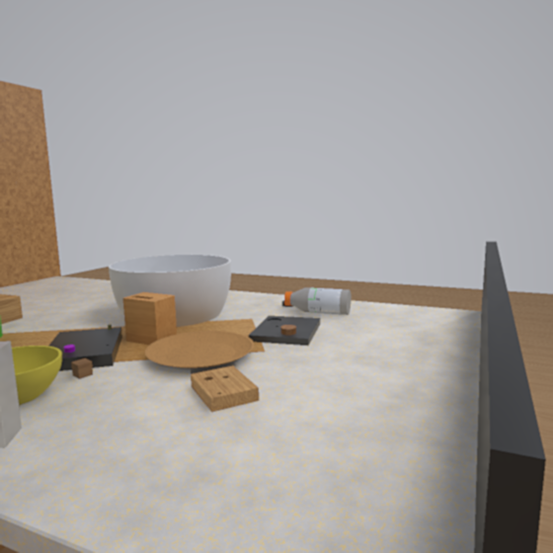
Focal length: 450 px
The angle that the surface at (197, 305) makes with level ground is 74 degrees.
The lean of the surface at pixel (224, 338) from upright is 68 degrees.
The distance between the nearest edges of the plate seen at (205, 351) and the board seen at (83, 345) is 4.6 centimeters.
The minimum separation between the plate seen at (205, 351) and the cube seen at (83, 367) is 7.6 centimeters.
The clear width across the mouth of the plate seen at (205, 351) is 16.3 centimeters.
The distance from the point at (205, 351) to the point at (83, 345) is 19.3 centimeters.
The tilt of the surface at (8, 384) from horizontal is 90 degrees.
